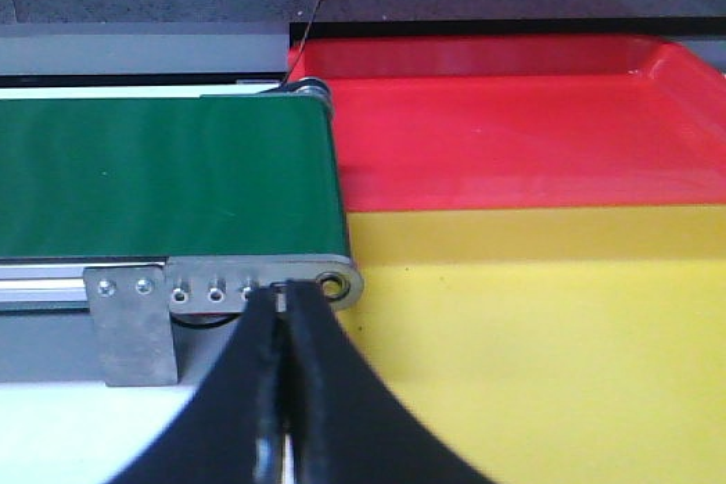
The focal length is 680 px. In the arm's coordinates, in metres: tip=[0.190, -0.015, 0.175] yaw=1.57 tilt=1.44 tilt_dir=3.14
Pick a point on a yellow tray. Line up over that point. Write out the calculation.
Yellow tray: at (532, 321)
Spot straight below the gripper: below the image
Offset right in the image ≈ 0.119 m
Offset up in the image ≈ 0.175 m
Image right, in the arm's axes = (cos(yaw), sin(yaw)) = (cos(1.57), sin(1.57)) = (0.001, 1.000)
Image up, in the arm's axes = (-sin(yaw), cos(yaw)) = (-1.000, 0.001)
Move = offset right * image right + offset up * image up = 0.119 * (0.001, 1.000) + 0.175 * (-1.000, 0.001) = (-0.175, 0.119) m
New position = tip + move = (0.190, -0.015) + (-0.175, 0.119) = (0.015, 0.104) m
Distance to move = sqrt((-0.175)^2 + 0.119^2) = 0.212 m
Lined up before moving (within 0.02 m)? 0.212 >= 0.02, so no
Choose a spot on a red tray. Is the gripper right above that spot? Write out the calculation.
Red tray: at (505, 119)
Spot straight below the gripper: below the image
Offset right in the image ≈ 0.166 m
Offset up in the image ≈ 0.388 m
Image right, in the arm's axes = (cos(yaw), sin(yaw)) = (cos(1.57), sin(1.57)) = (0.001, 1.000)
Image up, in the arm's axes = (-sin(yaw), cos(yaw)) = (-1.000, 0.001)
Move = offset right * image right + offset up * image up = 0.166 * (0.001, 1.000) + 0.388 * (-1.000, 0.001) = (-0.388, 0.166) m
New position = tip + move = (0.190, -0.015) + (-0.388, 0.166) = (-0.198, 0.151) m
Distance to move = sqrt((-0.388)^2 + 0.166^2) = 0.422 m
Lined up (within 0.02 m)? 0.422 >= 0.02, so no
